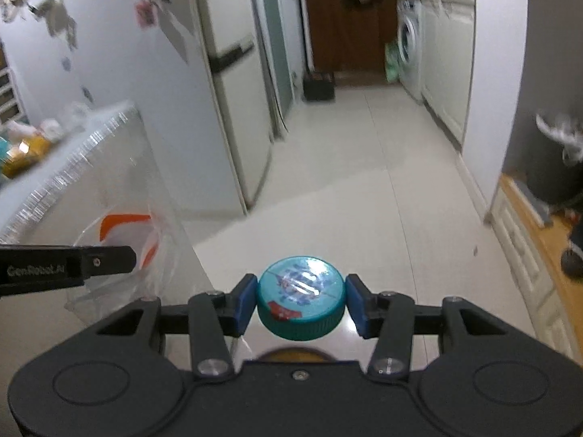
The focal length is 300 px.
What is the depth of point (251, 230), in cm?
126.8
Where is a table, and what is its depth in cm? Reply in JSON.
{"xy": [75, 157], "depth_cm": 30.5}
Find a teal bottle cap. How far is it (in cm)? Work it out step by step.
Location: (301, 300)
Opposite edges: (257, 298), (345, 298)
Size in pixels = 345 − 257 = 88 px
Physical size ≈ 3.8 cm
Depth = focal length × physical size / size in pixels = 300 × 3.8 / 88 = 13.0 cm
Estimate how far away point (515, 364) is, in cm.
4.7
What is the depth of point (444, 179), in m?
1.405
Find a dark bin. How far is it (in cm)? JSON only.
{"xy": [559, 172], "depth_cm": 71.5}
